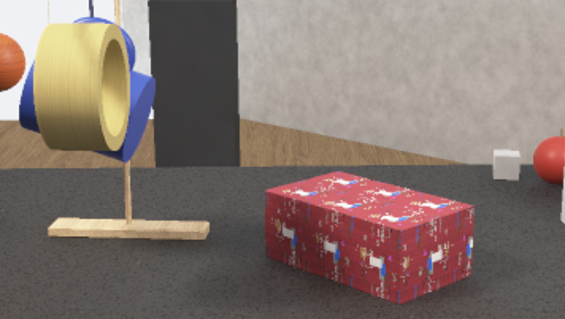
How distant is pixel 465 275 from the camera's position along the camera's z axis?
35.04 inches

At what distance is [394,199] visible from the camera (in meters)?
0.90

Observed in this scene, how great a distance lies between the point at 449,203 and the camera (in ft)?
2.90

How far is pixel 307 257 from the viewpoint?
0.91 metres

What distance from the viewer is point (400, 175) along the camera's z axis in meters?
1.23

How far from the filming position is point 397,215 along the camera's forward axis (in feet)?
2.81
